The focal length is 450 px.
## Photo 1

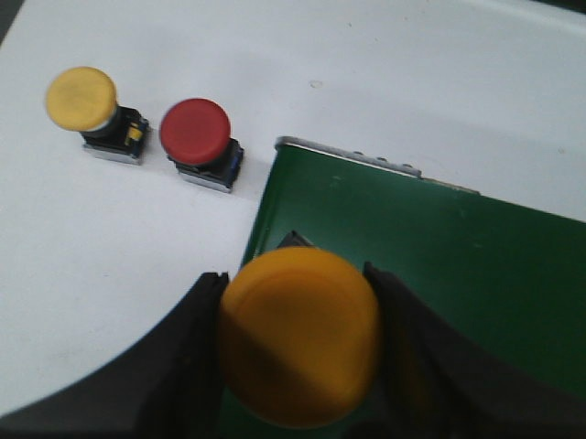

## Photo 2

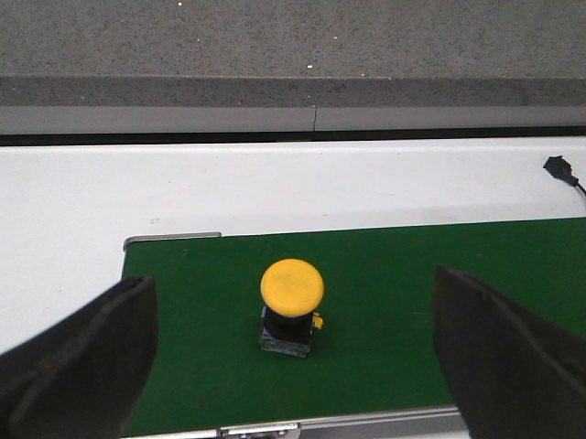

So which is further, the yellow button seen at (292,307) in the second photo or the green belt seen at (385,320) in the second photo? the green belt
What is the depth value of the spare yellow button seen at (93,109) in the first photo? I'd estimate 24.2 cm.
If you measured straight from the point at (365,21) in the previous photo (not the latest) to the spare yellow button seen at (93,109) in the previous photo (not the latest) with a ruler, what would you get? Around 20.8 cm, point to point.
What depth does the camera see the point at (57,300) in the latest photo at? Maybe 40.7 cm.
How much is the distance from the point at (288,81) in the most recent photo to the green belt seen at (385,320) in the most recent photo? I'd say 27.3 cm.
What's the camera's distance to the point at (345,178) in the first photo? About 24.1 cm from the camera.
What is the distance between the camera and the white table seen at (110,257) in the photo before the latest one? Maybe 29.8 cm.
